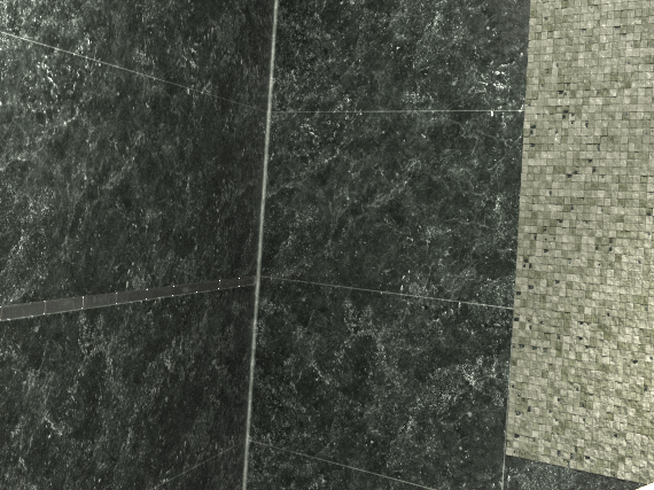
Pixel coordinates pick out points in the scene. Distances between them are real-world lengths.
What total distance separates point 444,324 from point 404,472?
47 centimetres

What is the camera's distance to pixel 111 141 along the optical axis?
2.54 m

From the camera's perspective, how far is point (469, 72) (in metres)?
2.85

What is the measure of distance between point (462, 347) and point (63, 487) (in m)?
1.08

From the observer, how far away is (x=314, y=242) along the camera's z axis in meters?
3.28

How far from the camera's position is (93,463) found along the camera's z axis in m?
2.58

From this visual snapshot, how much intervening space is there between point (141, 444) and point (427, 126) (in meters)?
1.18

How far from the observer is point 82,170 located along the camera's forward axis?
2.43 m

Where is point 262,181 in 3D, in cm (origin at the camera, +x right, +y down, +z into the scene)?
(-21, -21, 344)

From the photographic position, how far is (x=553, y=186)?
2640 mm

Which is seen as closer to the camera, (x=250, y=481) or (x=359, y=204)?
(x=359, y=204)

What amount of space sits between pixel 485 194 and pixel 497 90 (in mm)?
297

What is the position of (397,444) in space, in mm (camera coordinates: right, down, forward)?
(211, 595, 3019)

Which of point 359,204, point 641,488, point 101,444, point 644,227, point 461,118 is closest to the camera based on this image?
point 641,488

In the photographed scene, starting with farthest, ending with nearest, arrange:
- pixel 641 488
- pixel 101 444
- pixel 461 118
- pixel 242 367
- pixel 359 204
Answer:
pixel 242 367 > pixel 359 204 > pixel 461 118 > pixel 101 444 > pixel 641 488

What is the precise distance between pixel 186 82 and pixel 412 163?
68 cm

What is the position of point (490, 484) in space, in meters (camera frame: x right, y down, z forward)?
(0.45, 0.67, 2.78)

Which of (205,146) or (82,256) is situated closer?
(82,256)

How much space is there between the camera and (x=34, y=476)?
236cm

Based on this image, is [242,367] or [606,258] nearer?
[606,258]

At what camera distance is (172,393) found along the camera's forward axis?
2946 millimetres

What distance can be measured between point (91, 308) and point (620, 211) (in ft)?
4.30

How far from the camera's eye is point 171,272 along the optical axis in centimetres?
288
